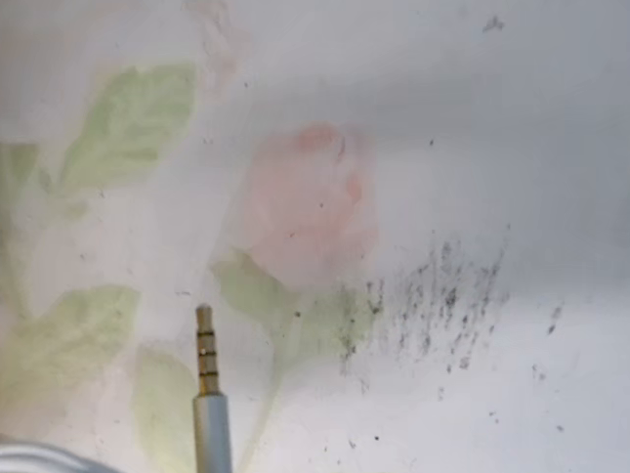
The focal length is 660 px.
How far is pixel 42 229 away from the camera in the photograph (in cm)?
20.7

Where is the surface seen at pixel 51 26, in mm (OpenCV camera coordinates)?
(-89, -65, 212)

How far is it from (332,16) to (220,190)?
2.44 inches

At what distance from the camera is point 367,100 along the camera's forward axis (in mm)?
215

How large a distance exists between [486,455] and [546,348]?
35 millimetres

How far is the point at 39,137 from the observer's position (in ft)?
0.69

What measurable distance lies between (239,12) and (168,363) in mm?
108

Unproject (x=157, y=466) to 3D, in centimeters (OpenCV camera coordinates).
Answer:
(-5.1, 7.0, 20.3)

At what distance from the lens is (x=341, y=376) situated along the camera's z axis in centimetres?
20.8

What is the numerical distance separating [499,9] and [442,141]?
0.04 m

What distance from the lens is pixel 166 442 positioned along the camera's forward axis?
0.20 metres

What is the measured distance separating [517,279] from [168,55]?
0.417ft

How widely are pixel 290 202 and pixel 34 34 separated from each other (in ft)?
0.33

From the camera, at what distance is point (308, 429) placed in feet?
0.68

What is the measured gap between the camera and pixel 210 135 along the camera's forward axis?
0.21m

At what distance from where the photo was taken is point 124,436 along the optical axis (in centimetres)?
20.4

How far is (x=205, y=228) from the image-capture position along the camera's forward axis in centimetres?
21.0

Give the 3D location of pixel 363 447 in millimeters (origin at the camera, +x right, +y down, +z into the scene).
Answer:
(13, 61, 207)
